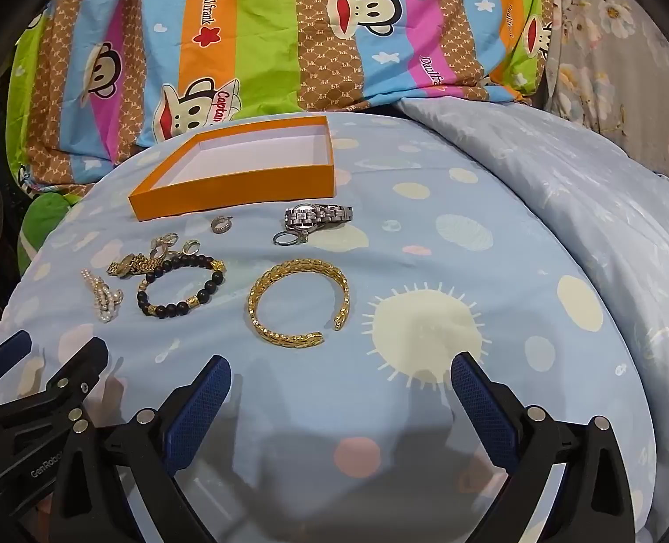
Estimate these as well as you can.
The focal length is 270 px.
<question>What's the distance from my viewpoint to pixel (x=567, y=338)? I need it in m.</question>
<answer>0.122 m</answer>
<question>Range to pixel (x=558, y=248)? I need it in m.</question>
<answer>0.182 m</answer>
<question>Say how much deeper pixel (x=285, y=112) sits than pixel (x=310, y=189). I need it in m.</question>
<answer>0.255 m</answer>
